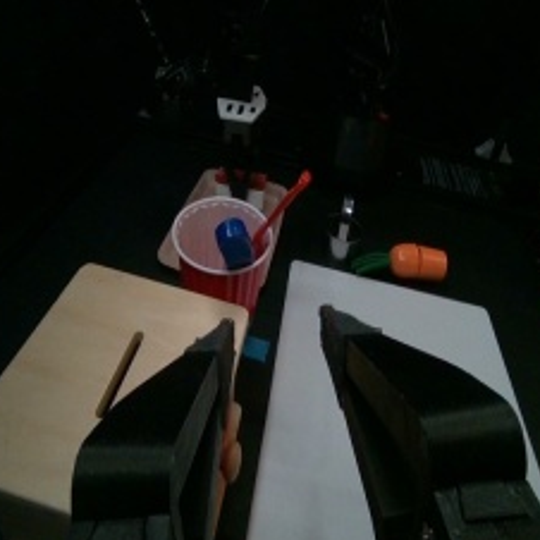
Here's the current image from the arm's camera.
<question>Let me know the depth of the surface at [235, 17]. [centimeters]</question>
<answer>about 46.0cm</answer>
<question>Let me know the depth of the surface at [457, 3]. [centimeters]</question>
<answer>about 73.9cm</answer>
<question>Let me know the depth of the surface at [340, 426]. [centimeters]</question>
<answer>about 38.1cm</answer>
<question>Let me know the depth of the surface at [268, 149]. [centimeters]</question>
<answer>about 76.0cm</answer>
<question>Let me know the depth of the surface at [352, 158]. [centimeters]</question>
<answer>about 59.8cm</answer>
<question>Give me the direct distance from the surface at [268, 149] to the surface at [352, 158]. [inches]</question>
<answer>about 8.5in</answer>
